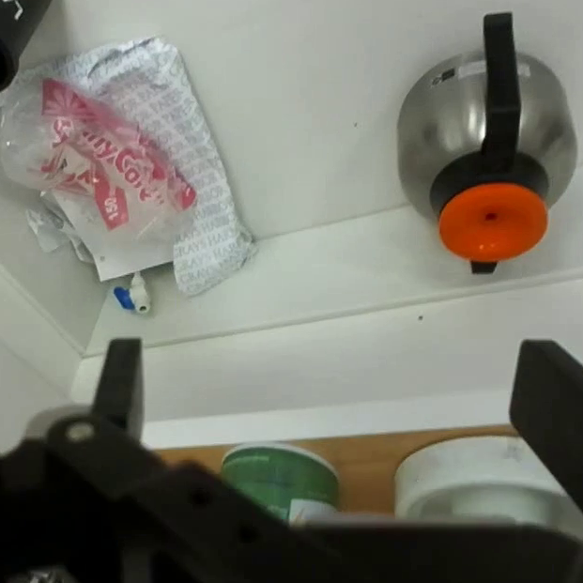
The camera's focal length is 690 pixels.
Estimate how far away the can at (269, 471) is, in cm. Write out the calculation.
Physical size ~ 6.4 cm
Endpoints: (228, 451), (336, 505)
Size in the image = sqrt((336 - 228)**2 + (505 - 451)**2) = 121 px
Depth = focal length * physical size / size in the image = 690 * 6.4 / 121 = 36.5 cm
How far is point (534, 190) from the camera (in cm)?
60.6
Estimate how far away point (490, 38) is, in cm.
58.9
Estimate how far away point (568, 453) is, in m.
0.14
